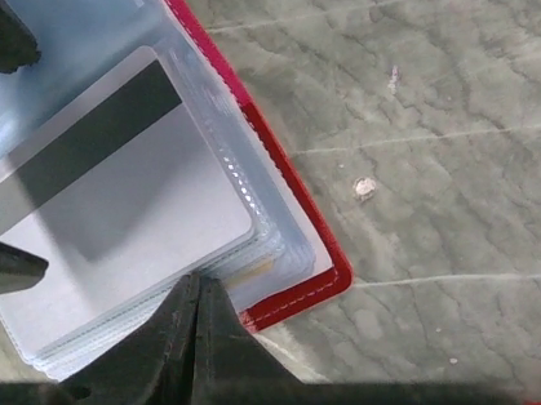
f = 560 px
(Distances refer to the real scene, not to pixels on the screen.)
[INFO] point-to-point distance point <426, 375>–point <535, 280>: 1.6 in
[INFO] point <426, 375> rearward offset from point <218, 203>: 1.0 in
[INFO] point <187, 378> vs point <535, 280> nearer camera: point <187, 378>
